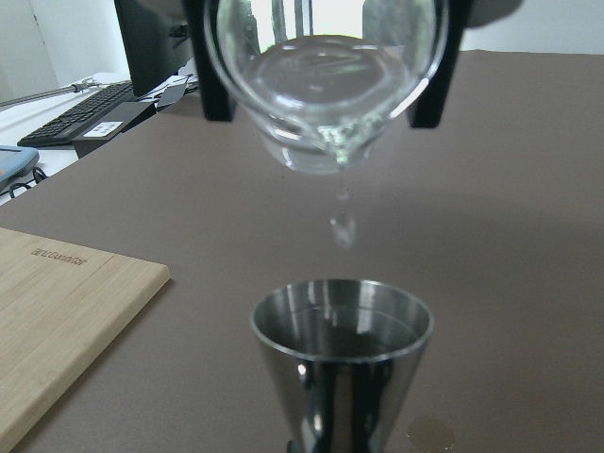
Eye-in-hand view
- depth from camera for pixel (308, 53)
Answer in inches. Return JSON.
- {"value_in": 3.8}
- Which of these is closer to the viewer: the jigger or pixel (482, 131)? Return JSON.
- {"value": "jigger"}
